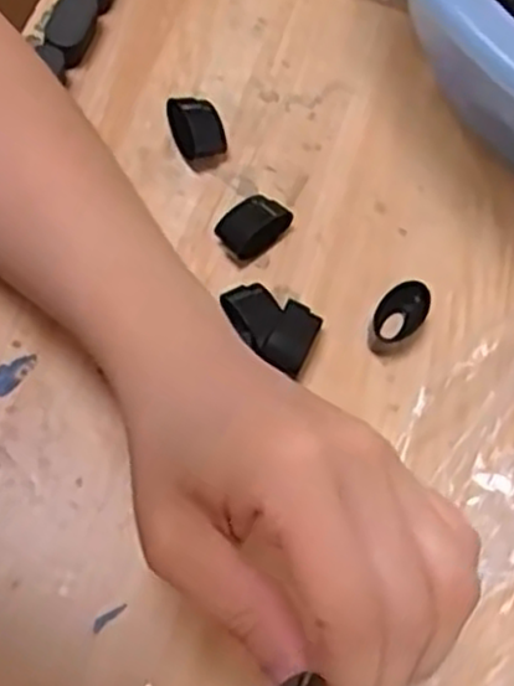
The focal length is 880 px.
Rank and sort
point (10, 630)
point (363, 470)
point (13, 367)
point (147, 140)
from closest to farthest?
1. point (363, 470)
2. point (10, 630)
3. point (13, 367)
4. point (147, 140)

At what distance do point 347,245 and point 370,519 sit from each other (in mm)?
207

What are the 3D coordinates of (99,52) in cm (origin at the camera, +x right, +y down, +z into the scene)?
(-8.1, -15.0, 44.5)

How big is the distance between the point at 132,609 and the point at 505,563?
144mm

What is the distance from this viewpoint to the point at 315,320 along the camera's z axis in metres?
0.381

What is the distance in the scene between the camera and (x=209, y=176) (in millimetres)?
416

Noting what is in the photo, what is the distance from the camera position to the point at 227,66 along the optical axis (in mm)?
444

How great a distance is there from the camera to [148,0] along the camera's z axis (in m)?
0.455

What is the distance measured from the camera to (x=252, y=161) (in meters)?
0.422

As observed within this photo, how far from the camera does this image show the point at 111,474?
0.351 meters

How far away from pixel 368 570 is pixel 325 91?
0.291 metres

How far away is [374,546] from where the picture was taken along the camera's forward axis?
0.738ft

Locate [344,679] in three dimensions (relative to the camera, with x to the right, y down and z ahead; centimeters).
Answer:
(2.1, 8.0, 21.6)

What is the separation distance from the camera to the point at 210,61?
17.51 inches

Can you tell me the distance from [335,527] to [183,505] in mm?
44

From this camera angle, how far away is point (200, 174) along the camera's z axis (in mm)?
416

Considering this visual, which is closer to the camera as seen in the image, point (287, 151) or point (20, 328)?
point (20, 328)

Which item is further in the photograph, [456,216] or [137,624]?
[456,216]

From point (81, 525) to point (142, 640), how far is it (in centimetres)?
4.9

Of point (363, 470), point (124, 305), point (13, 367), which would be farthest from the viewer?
point (13, 367)

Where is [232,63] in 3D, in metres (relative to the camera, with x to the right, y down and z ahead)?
(-0.013, -0.144, 0.445)

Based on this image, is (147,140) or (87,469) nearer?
(87,469)

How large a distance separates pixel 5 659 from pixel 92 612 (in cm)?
3.4
